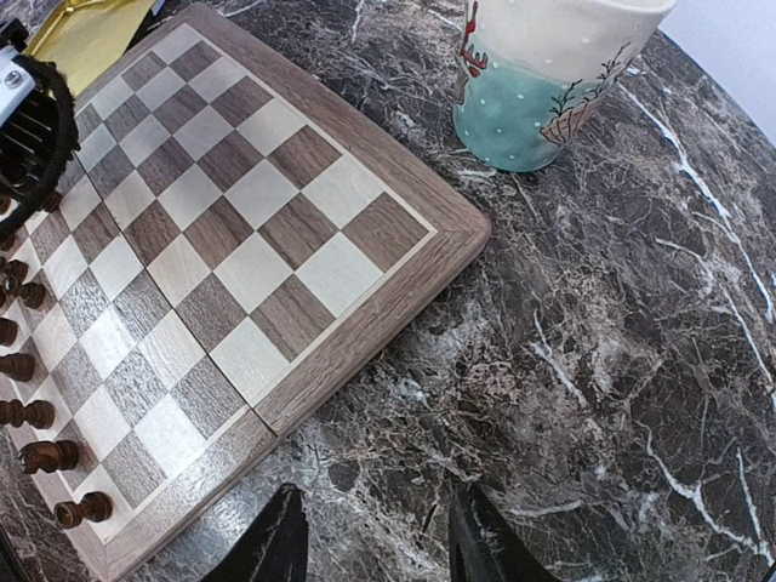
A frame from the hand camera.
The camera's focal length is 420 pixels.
How far ahead of your fingertips is the tiny dark brown pawn @ 95,508, counting only the way the gripper faces? Report lengths in centimetres.
3.1 centimeters.
Follow the gripper's pointing line: does it get within 3 centimeters of the board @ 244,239?
Nope.
left or right to line up w/ the tiny dark brown pawn @ 95,508?
Left.
How far above or below the gripper's pointing line is the tiny dark brown pawn @ 95,508 in the wrist camera image? Report lengths in centimetres.
Down: 7.8 centimeters.
Is the board still farther away than 30 centimeters along the line the tool tip is pointing?
Nope.
